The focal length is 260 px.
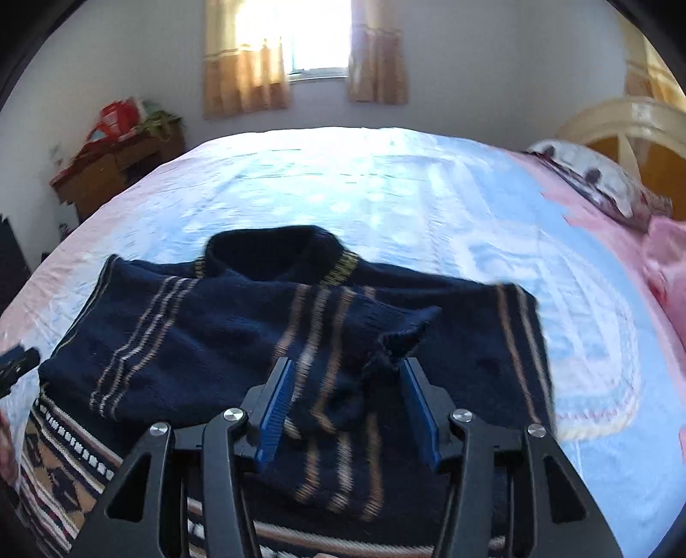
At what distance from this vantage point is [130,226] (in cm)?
37.1

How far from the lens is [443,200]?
376 millimetres

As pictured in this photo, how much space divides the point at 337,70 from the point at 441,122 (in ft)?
2.758

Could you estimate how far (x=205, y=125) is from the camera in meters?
1.639

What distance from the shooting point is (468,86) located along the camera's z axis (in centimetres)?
125.6

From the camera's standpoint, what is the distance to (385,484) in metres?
0.109

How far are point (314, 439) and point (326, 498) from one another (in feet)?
0.114

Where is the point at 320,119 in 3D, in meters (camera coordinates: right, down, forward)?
(-0.173, -1.269, 1.594)

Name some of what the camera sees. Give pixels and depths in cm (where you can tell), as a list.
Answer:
- sleeve cuff [403,339]: 15.9 cm
- navy knitted sweater [206,339]: 17.5 cm
- pink cloth [669,258]
- pillow [588,172]
- cream headboard [622,125]

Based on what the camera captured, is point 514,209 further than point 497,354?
Yes

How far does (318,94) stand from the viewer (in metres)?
1.471

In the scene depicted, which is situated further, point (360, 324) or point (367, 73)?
point (367, 73)

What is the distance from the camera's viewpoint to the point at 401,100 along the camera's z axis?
1402 millimetres

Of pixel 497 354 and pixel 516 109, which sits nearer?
pixel 497 354

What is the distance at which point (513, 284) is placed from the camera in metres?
0.178

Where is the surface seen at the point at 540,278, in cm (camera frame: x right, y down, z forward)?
(22.7, -1.9, 24.3)

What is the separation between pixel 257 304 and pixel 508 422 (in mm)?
191

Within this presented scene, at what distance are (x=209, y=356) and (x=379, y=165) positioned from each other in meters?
0.495
